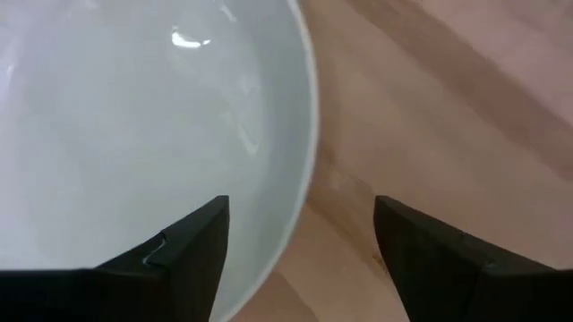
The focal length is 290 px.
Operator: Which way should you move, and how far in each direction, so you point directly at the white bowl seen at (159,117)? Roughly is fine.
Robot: Left 3 in / up 1 in
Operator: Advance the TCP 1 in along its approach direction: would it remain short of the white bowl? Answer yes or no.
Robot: Yes
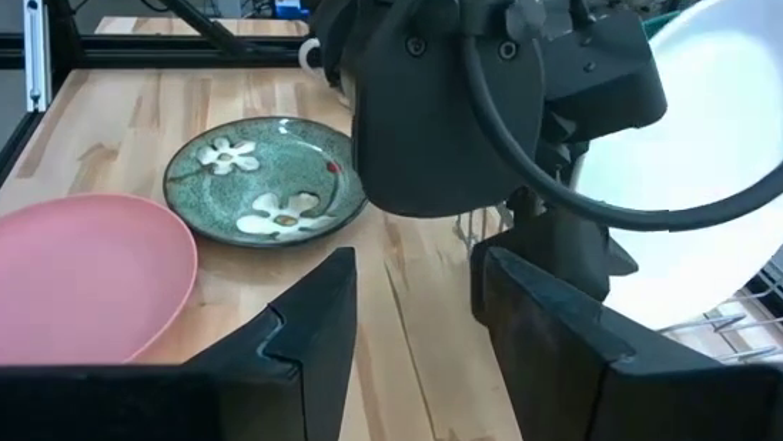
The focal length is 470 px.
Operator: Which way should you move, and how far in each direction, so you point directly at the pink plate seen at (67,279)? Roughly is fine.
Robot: Left 11 in / down 6 in
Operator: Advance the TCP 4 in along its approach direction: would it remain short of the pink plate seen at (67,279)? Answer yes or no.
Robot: Yes
